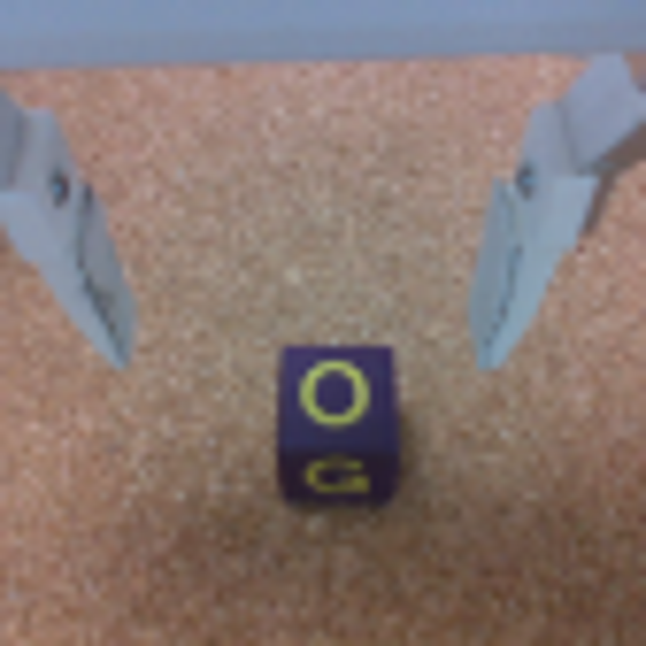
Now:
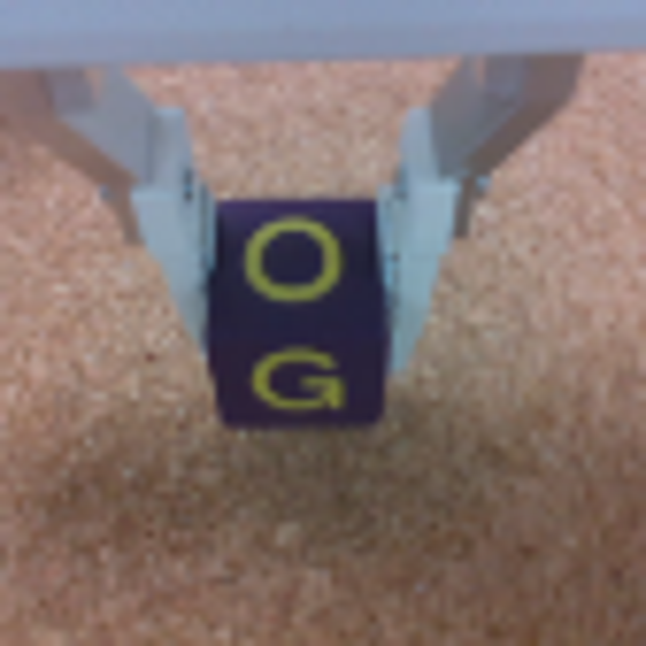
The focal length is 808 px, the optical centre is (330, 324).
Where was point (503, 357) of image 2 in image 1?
[461, 364]
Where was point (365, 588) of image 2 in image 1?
[383, 560]
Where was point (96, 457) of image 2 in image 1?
[152, 490]
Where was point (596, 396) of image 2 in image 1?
[536, 386]
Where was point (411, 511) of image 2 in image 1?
[408, 496]
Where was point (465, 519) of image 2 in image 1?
[450, 496]
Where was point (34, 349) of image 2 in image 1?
[81, 408]
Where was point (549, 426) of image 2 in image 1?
[504, 415]
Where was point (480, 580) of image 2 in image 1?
[468, 541]
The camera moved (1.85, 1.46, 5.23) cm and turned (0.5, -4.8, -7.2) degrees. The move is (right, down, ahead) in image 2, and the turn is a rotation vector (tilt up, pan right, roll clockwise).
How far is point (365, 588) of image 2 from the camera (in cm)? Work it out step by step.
Match in image 1: (383, 560)
Lens distortion: small
Without the rotation = (383, 560) rotated by (-0.5, 4.8, 7.2) degrees = (421, 579)
Disparity in x = 421 − 365 = 56 px
Pixels from centre = 421 − 330 = 91 px
Depth = (focal length × move right − pixels from centre × move ahead) ÷ disparity = (808 × 1.85 − 91 × 5.23) ÷ 56 = (1494.8 − 475.93) ÷ 56 = 1018.87 ÷ 56 = 18.2 cm
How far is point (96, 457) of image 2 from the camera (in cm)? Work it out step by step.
Match in image 1: (152, 490)
Lens distortion: small
Without the rotation = (152, 490) rotated by (-0.5, 4.8, 7.2) degrees = (202, 476)
Disparity in x = 202 − 96 = 106 px
Pixels from centre = 202 − 330 = -128 px
Depth = (focal length × move right − pixels from centre × move ahead) ÷ disparity = (808 × 1.85 − (-128) × 5.23) ÷ 106 = (1494.8 − (-669.44)) ÷ 106 = 2164.24 ÷ 106 = 20.4 cm
